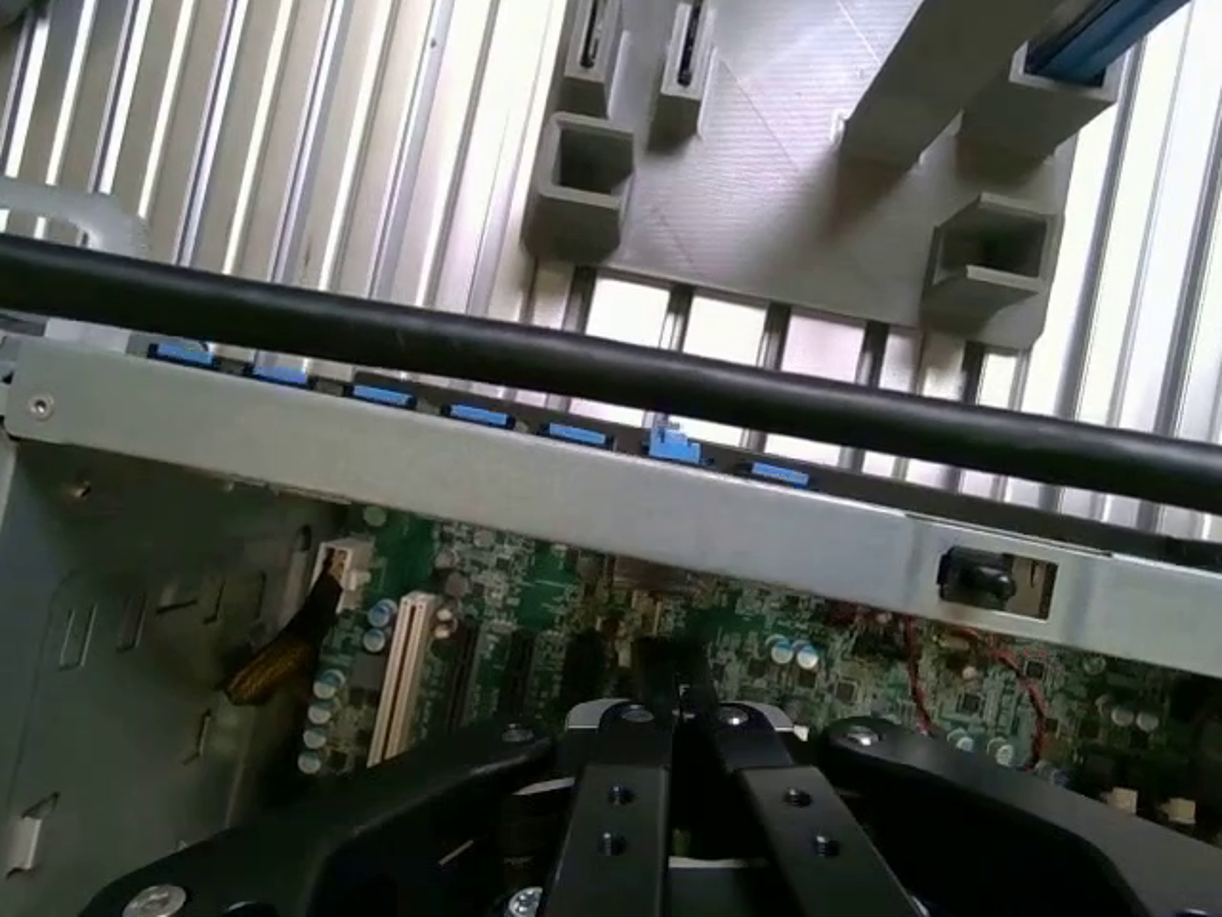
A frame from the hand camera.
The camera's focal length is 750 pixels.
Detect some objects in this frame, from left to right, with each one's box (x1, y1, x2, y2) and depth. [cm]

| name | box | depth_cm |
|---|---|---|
| blue plastic clip | [149, 342, 216, 369] | 14.9 |
| green circuit board | [319, 508, 1195, 791] | 27.2 |
| blue plastic clip | [647, 428, 701, 464] | 15.7 |

